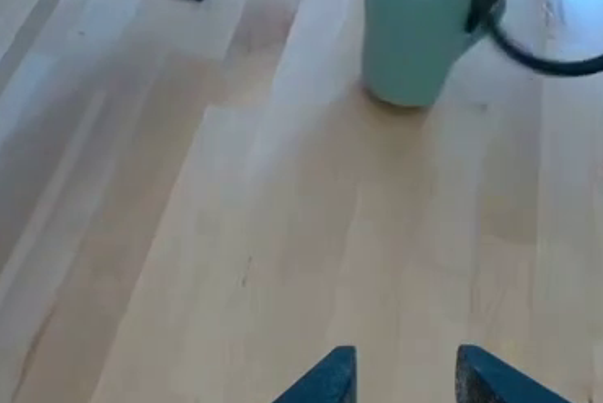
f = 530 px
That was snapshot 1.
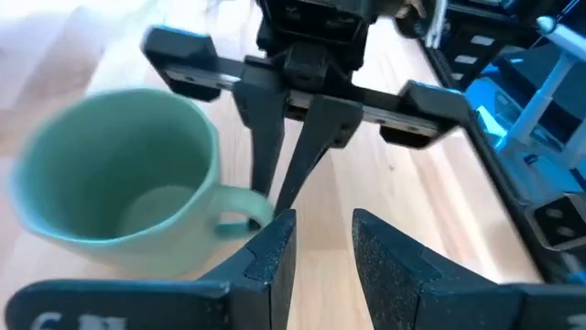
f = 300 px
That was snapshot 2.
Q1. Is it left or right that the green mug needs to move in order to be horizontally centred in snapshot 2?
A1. right

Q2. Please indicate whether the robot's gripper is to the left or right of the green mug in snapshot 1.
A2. left

